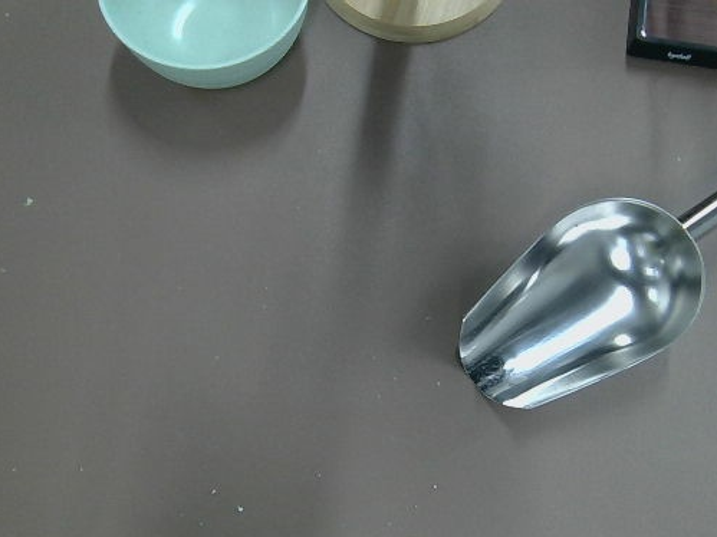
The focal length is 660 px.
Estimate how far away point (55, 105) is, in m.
0.456
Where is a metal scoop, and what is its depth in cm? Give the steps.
Position in the image: (589, 305)
Edges: (615, 198), (676, 336)
Size in pixels = √((676 − 615)² + (336 − 198)²) = 151 px
True size ≈ 8.9 cm
Distance from the camera = focal length × true size ÷ size in pixels = 660 × 8.9 ÷ 151 = 38.9 cm
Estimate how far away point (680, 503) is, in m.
0.400
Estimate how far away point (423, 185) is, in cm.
44.2
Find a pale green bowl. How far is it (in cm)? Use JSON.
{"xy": [203, 35], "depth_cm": 46.3}
